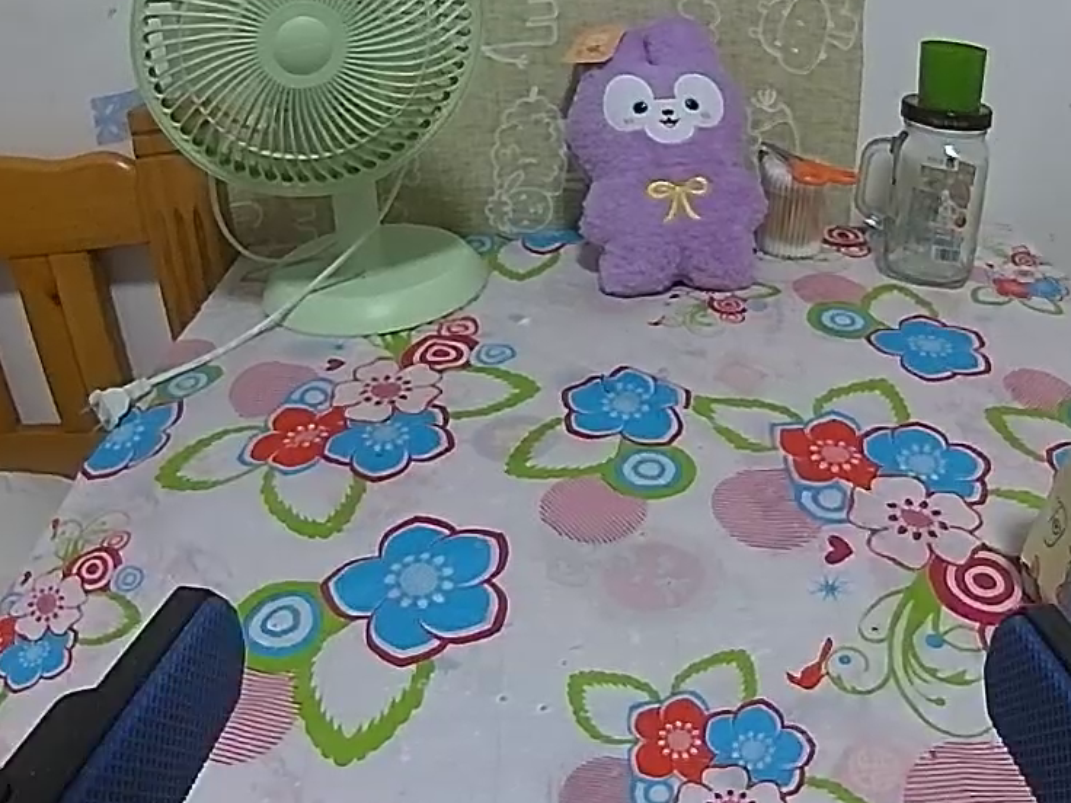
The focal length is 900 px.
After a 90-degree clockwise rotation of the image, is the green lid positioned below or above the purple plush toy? below
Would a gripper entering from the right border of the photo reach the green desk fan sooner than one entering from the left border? no
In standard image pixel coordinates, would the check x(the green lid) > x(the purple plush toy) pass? yes
